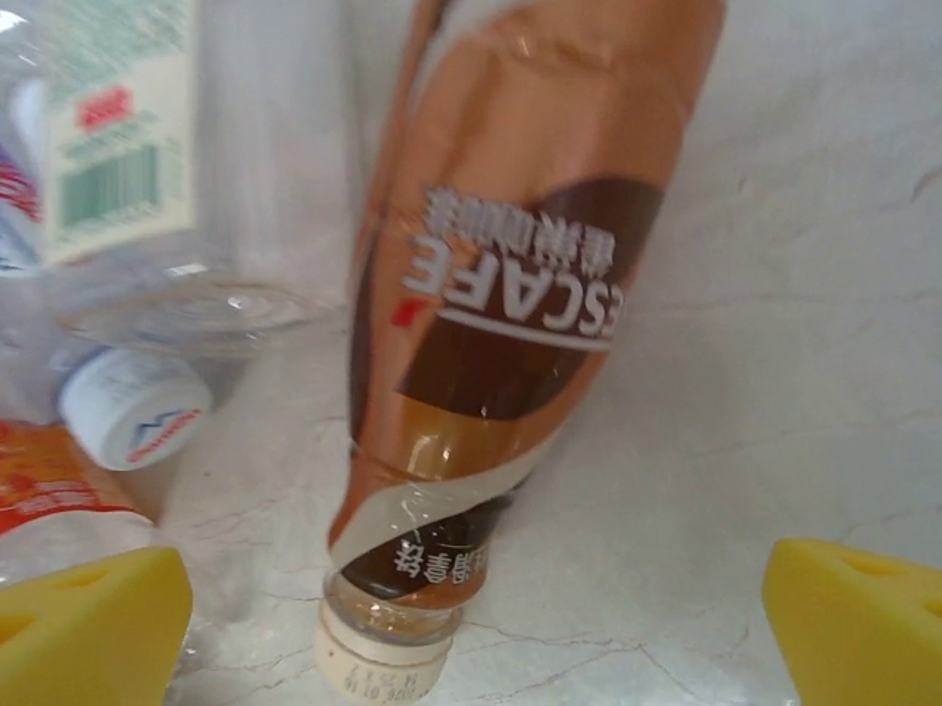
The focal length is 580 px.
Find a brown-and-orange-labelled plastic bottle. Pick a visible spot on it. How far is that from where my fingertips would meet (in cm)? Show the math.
Where the fingertips would meet: pixel (473, 572), depth ≈ 9.3 cm
Brown-and-orange-labelled plastic bottle: pixel (540, 116), depth ≈ 9.2 cm
Forward = object depth − fingertip depth = 9.2 − 9.3 = -0.1 cm
Right of the fingertips ≈ 1.1 cm
Down from the fingertips ≈ -7.3 cm
Total distance = √(forward² + right² + down²) = √((-0.1)² + 1.1² + (-7.3)²) = 7.4 cm
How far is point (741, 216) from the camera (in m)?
0.14
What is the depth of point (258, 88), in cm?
11.6
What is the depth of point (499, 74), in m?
0.09
